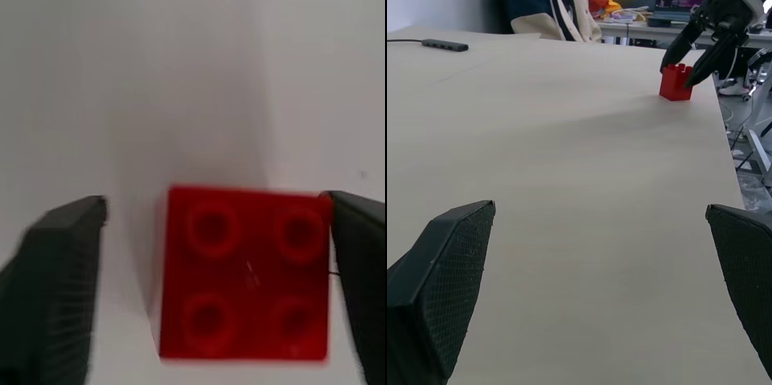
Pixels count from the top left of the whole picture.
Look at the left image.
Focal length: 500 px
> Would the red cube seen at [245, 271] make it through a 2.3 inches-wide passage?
Yes.
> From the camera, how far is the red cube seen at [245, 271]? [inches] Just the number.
3.6
